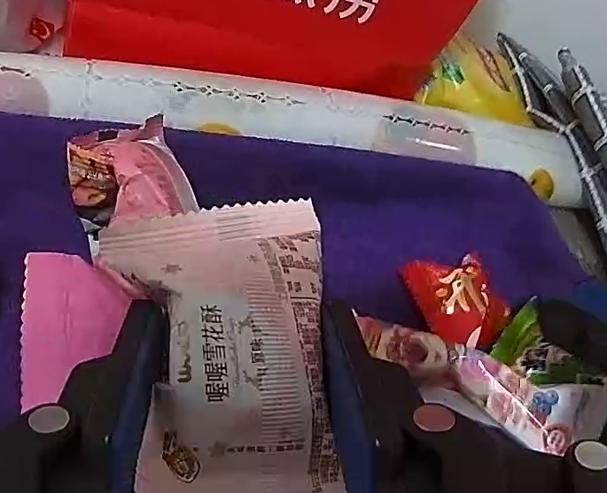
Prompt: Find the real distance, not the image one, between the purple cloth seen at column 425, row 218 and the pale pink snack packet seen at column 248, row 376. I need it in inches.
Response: roughly 8.5in

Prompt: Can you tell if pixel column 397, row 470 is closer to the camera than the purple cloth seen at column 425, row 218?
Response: yes

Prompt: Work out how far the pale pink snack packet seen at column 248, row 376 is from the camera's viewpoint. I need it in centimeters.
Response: roughly 10.9cm

